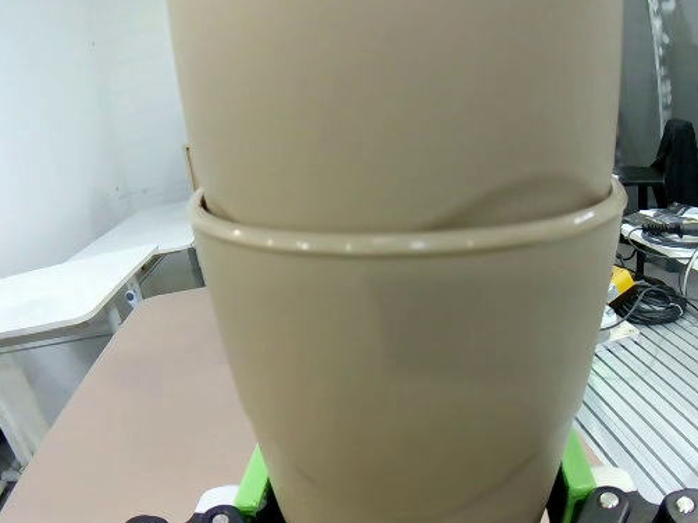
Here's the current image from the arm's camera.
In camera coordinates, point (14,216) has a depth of 1.862m.
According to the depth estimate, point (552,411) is 0.076m from the camera.
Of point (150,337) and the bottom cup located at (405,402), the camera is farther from point (150,337).
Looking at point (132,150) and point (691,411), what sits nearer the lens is point (691,411).
